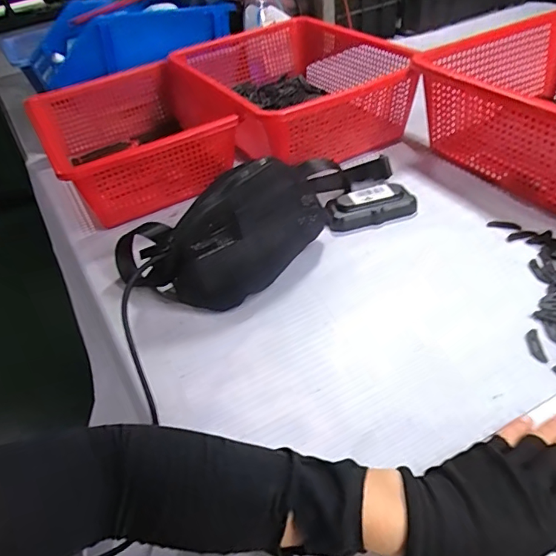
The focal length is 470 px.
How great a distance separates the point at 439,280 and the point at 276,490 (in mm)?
292

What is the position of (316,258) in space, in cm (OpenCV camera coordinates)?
(4.4, -2.2, 53.7)

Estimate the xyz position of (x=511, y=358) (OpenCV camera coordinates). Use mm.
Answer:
(202, 70, 409)

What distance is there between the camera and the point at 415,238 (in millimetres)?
554

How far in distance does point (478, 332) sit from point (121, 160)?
42.5cm

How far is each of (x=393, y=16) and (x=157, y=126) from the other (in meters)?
0.682

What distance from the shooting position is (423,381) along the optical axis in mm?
401

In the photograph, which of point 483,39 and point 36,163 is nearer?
point 483,39

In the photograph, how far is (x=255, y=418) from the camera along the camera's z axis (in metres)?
0.387

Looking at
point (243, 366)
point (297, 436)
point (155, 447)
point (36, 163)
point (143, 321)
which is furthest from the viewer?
point (36, 163)

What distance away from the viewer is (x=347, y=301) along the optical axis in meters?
0.478

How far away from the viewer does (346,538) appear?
27.7 centimetres

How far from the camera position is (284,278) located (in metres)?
0.508

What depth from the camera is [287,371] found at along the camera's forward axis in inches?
16.53

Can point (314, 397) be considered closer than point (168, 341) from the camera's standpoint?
Yes

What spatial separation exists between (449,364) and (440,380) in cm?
2.1

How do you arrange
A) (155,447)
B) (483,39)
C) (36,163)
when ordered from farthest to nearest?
(36,163) > (483,39) > (155,447)

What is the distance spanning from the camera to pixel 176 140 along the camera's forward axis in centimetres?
57.4

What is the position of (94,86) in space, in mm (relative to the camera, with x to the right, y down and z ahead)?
(-290, -302, 748)

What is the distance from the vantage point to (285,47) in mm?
972

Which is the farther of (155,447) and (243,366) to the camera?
(243,366)

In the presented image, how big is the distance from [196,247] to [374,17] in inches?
37.50

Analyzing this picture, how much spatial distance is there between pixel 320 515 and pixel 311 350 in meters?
0.172
